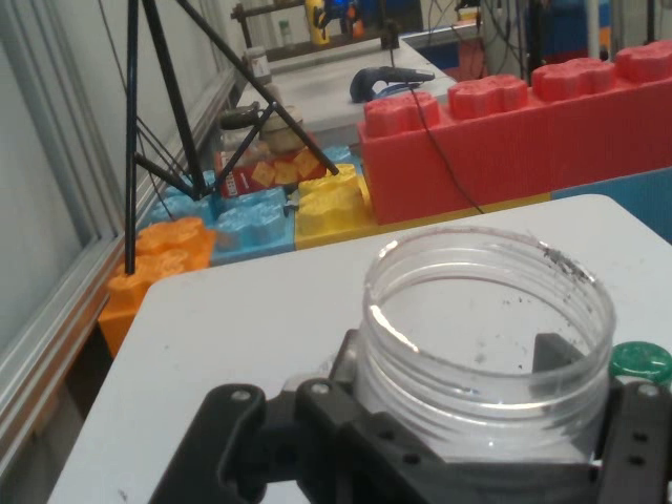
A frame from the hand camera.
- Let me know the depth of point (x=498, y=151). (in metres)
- Approx. 0.981 metres
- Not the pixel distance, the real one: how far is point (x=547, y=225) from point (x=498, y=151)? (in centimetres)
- Approx. 28.1 centimetres
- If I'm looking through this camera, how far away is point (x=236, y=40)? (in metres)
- Approx. 2.467 metres
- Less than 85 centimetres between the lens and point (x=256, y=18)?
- No
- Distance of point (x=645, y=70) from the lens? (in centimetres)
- Approx. 98.0 centimetres
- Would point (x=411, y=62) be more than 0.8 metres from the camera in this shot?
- Yes
